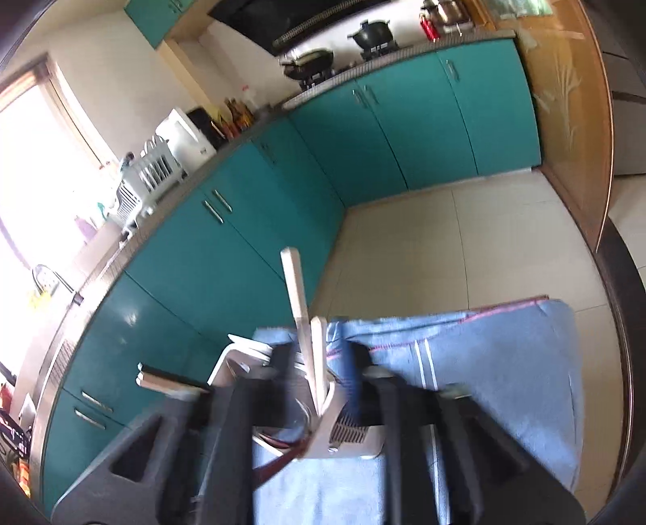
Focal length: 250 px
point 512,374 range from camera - 19 cm.
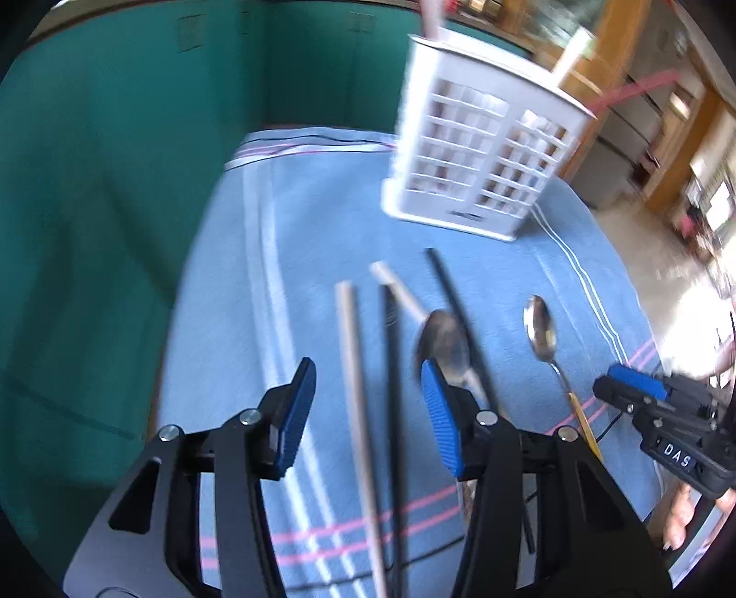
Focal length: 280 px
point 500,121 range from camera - 16 cm.
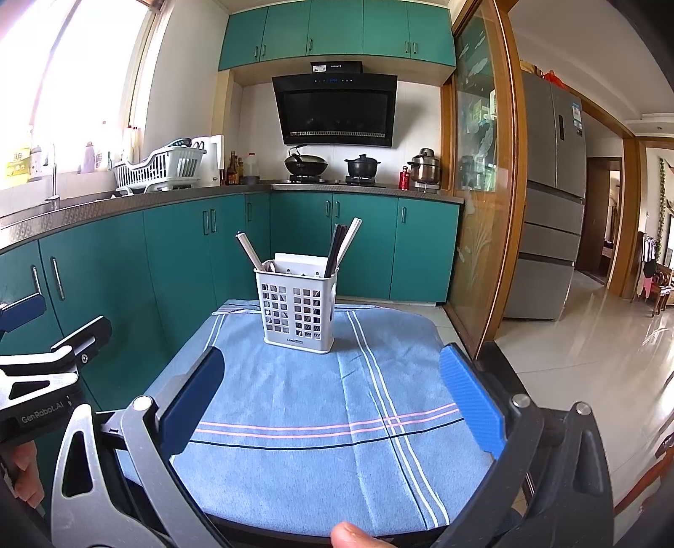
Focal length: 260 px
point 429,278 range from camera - 171 cm.
